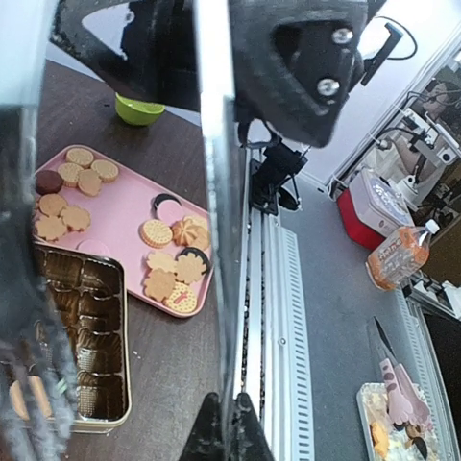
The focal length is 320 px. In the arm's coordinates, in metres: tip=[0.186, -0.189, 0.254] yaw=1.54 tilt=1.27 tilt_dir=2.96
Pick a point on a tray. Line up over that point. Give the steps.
Tray: pixel (122, 206)
Spot straight below the gripper: below the image
Error right in the image ≈ -0.060 m
Error up in the image ≈ 0.352 m
Image right, in the arm's axes = (cos(yaw), sin(yaw)) = (cos(1.54), sin(1.54)) = (0.031, 1.000)
Image up, in the arm's axes = (-sin(yaw), cos(yaw)) = (-1.000, 0.031)
Move = error right · image right + error up · image up = -0.060 · (0.031, 1.000) + 0.352 · (-1.000, 0.031) = (-0.354, -0.049) m
Goal = tip + move = (0.186, -0.189) + (-0.354, -0.049) = (-0.168, -0.238) m
Distance to move = √((-0.354)² + (-0.049)²) = 0.357 m
Lined up already (within 0.02 m)? 0.357 ≥ 0.02, so no
